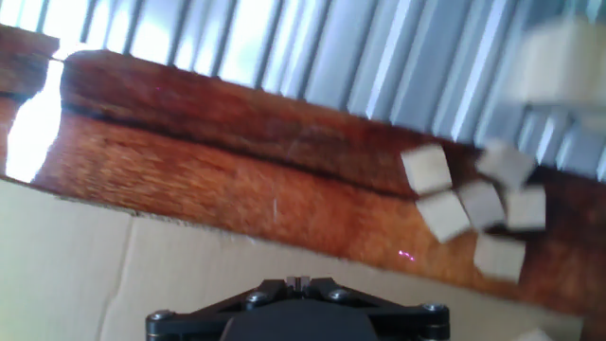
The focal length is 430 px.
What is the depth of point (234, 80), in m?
0.386
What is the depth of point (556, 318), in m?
0.406
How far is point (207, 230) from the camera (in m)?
0.395
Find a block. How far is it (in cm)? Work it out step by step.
Location: (426, 165)
Endpoints: (420, 147), (433, 191)
Span in pixels = √((433 − 420)² + (191 − 147)²) = 46 px
Real span ≈ 4.0 cm
Depth = focal length × real span / span in pixels = 430 × 4.0 / 46 = 37.4 cm
